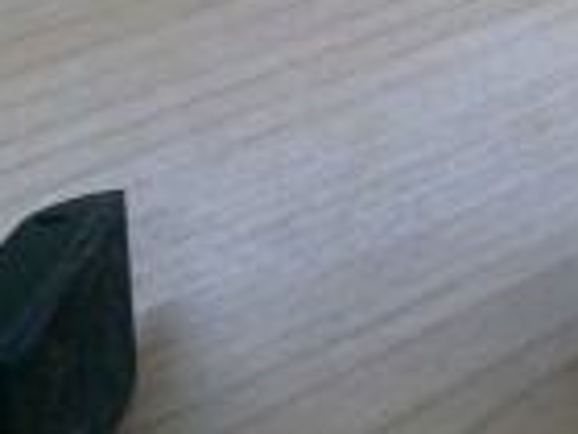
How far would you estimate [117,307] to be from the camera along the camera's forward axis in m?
0.088

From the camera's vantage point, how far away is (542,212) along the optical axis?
119 millimetres

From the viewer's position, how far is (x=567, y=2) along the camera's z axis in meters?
0.133

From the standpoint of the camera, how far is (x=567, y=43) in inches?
5.11

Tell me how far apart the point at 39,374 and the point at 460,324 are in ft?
0.195

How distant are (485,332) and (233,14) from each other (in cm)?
5.9

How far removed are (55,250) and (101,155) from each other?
4.4 cm

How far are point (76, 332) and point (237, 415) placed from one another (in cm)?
3.6

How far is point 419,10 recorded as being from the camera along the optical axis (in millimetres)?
132

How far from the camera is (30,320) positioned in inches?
2.75

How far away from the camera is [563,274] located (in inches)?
4.53

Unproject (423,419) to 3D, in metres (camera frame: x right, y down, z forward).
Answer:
(0.016, 0.024, 0.108)

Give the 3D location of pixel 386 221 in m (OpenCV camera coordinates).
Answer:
(0.013, 0.000, 0.118)

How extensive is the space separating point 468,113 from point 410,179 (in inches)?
0.53

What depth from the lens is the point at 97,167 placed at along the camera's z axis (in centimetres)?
12.2

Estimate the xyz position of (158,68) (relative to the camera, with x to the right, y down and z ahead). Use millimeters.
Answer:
(-19, -21, 128)

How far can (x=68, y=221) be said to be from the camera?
8.5 centimetres

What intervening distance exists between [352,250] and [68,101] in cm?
4.6
